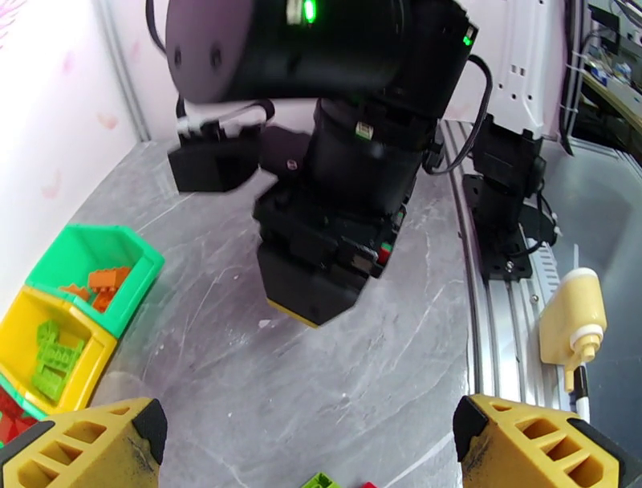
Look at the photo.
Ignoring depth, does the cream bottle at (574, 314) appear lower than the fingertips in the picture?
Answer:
No.
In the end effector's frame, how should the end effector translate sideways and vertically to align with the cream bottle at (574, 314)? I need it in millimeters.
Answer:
The in-plane displacement from the gripper axis to the cream bottle at (574, 314) amounts to 225 millimeters right and 60 millimeters down.
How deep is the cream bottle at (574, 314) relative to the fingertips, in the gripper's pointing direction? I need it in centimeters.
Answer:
The remaining forward travel before the fingers are even with the cream bottle at (574, 314) is 10.8 centimeters.
